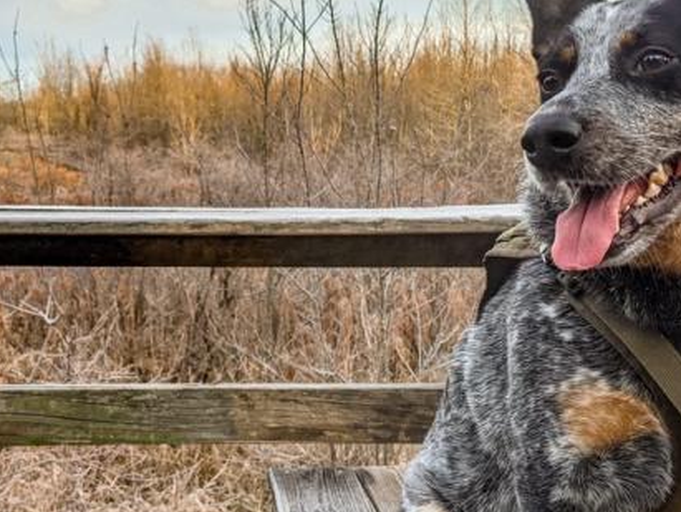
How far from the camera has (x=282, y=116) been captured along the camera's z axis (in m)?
5.92

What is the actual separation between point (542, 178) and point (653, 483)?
1.50 ft

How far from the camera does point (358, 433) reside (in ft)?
7.85

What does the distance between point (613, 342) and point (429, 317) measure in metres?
3.45

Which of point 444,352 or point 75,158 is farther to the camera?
point 75,158

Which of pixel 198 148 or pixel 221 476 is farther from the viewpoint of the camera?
pixel 198 148

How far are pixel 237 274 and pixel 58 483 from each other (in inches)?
73.9

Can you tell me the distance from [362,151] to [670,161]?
392cm

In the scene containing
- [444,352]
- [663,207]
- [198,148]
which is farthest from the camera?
[198,148]

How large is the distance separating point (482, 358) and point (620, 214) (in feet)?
1.43

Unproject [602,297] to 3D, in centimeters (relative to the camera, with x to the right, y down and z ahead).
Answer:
(37, 6, 136)

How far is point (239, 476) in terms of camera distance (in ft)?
15.8

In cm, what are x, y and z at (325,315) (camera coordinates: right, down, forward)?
(-8, 33, 524)

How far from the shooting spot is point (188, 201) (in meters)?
7.04

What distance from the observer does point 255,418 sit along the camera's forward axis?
2.34 metres

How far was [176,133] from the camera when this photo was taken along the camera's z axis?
783cm

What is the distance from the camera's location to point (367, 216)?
2.27 meters

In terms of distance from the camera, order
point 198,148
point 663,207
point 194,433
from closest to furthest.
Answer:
point 663,207 → point 194,433 → point 198,148

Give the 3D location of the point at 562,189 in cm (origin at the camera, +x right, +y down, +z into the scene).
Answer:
(33, -10, 142)

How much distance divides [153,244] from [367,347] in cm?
222

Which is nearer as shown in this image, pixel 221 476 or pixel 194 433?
pixel 194 433

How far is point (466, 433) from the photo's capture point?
1.67m

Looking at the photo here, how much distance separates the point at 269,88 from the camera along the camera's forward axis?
554 centimetres
